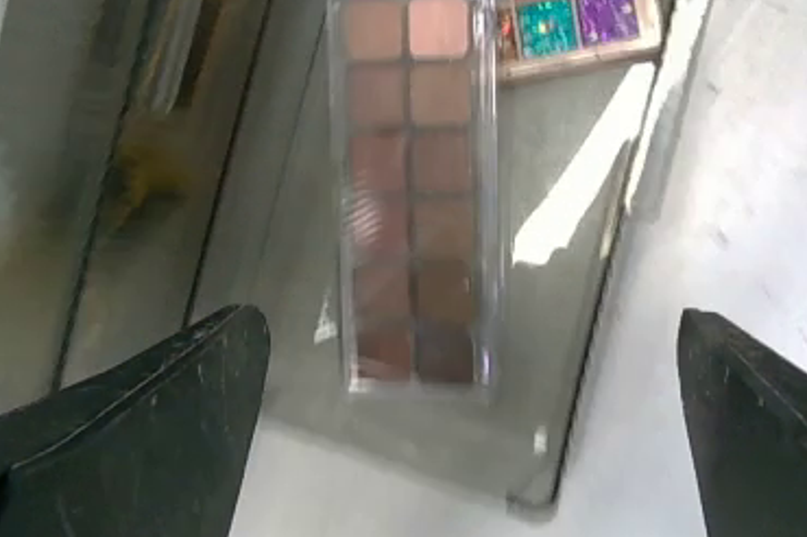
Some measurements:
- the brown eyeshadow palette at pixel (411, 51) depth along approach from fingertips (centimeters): 13
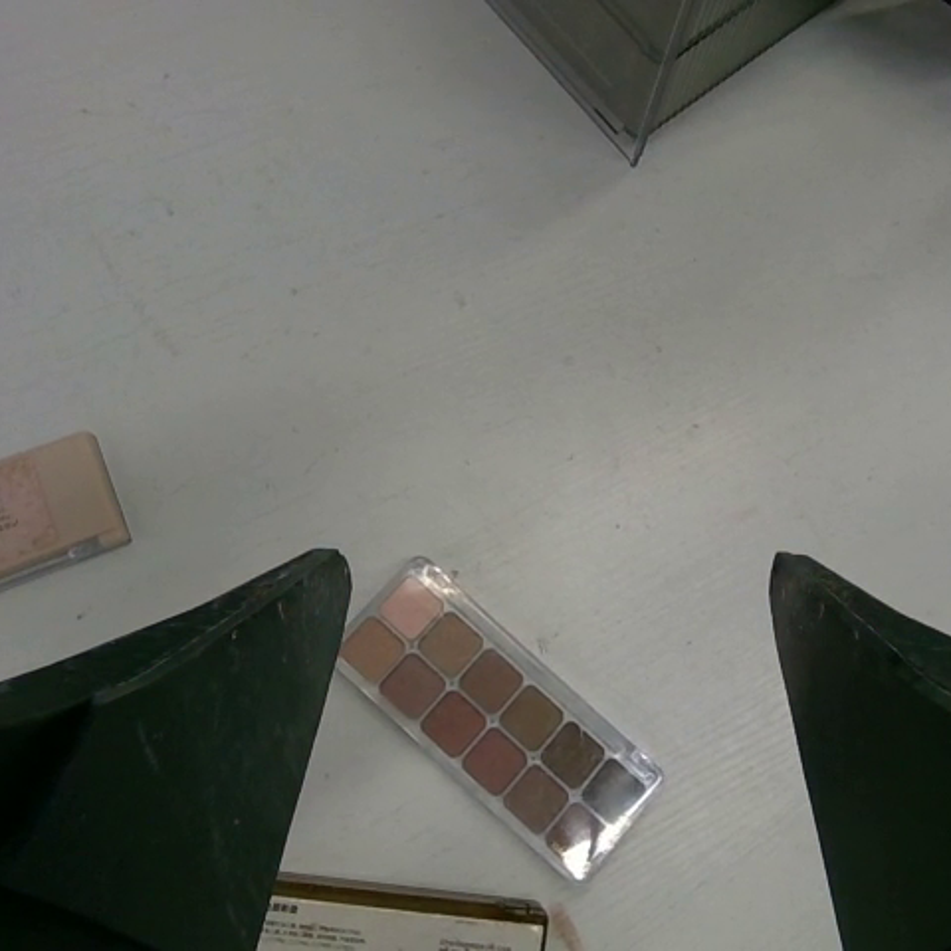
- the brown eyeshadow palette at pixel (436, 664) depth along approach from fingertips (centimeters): 5
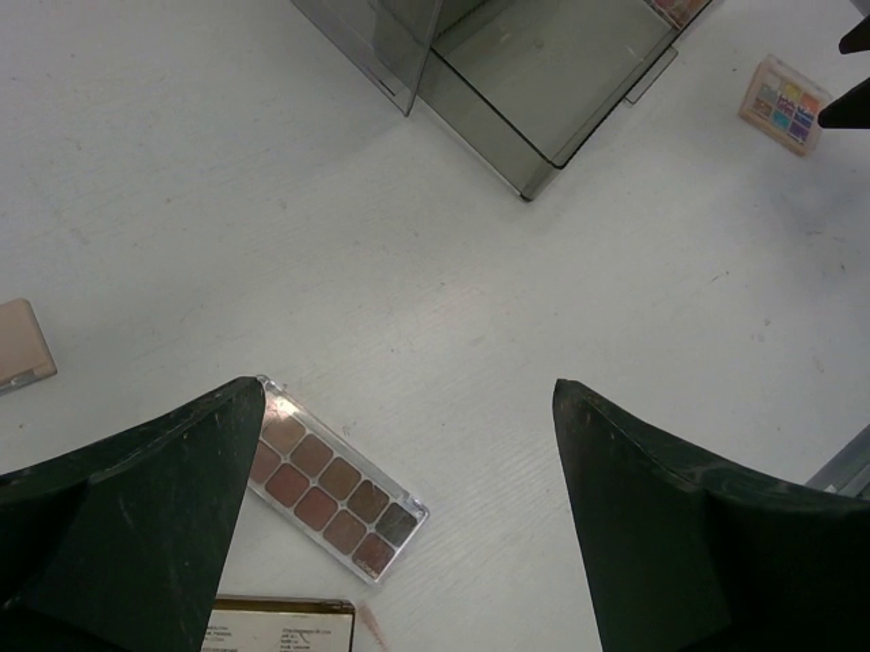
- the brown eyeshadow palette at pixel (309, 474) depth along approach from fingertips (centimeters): 5
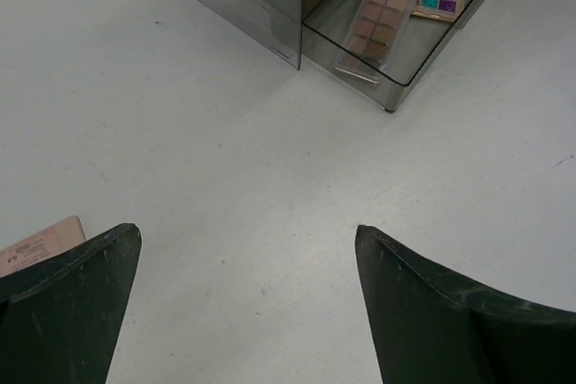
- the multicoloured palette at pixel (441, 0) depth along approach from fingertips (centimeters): 35
